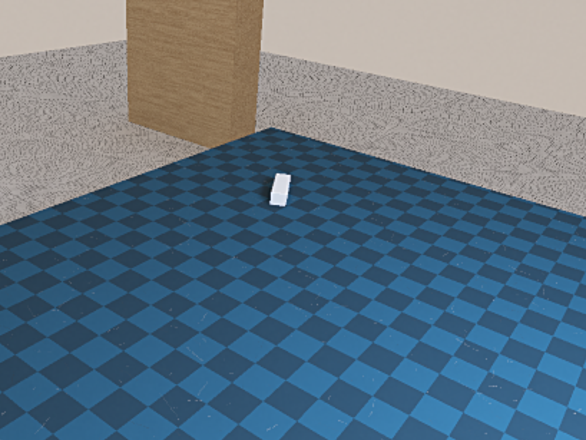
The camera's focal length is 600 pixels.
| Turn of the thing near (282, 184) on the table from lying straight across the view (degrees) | 86 |
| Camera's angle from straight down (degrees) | 64 |
